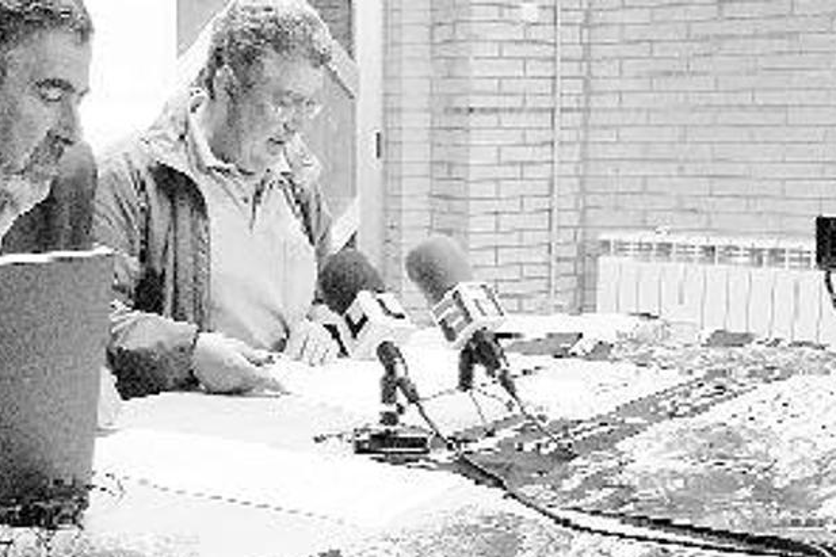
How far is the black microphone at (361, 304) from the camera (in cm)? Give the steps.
Edge pixels: (328, 256), (375, 357)
True span parallel to the image plane ~ 17.1 cm
Apparent span = sqrt((375 - 328)**2 + (357 - 256)**2) = 111 px
Focal length ~ 1460 px
Distance from the camera = focal length * true span / apparent span = 1460 * 17.1 / 111 = 224.9 cm
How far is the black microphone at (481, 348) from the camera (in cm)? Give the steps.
Edge pixels: (440, 235), (513, 399)
True span parallel to the image plane ~ 23.2 cm
Apparent span = sqrt((513 - 440)**2 + (399 - 235)**2) = 180 px
Distance from the camera = focal length * true span / apparent span = 1460 * 23.2 / 180 = 188.2 cm
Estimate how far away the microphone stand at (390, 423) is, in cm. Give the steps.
Edge pixels: (408, 389), (353, 450)
True span parallel to the image plane ~ 10.7 cm
Apparent span = sqrt((408 - 353)**2 + (450 - 389)**2) = 82 px
Distance from the camera = focal length * true span / apparent span = 1460 * 10.7 / 82 = 190.5 cm
